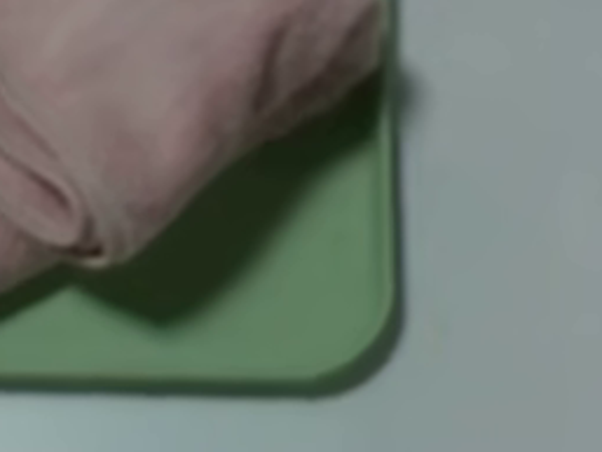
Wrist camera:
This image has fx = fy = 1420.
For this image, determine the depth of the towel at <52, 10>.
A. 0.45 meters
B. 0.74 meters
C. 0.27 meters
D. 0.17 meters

A.

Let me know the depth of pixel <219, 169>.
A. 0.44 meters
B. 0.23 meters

A.

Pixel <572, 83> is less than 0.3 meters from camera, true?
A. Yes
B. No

B.

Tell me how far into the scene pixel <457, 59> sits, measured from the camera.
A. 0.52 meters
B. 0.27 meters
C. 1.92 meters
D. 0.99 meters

A.

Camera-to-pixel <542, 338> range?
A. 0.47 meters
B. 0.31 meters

A.

